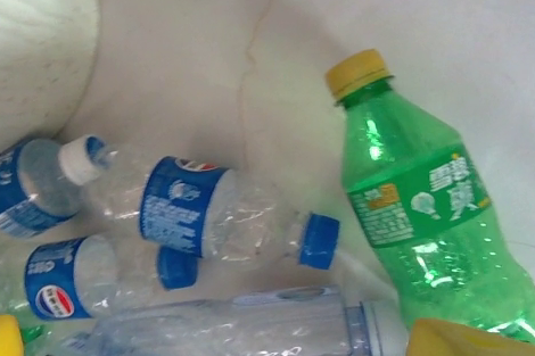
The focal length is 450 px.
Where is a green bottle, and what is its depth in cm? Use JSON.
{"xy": [427, 225], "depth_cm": 19.9}
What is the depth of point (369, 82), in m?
0.221
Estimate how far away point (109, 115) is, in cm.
33.2
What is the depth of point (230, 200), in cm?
25.0
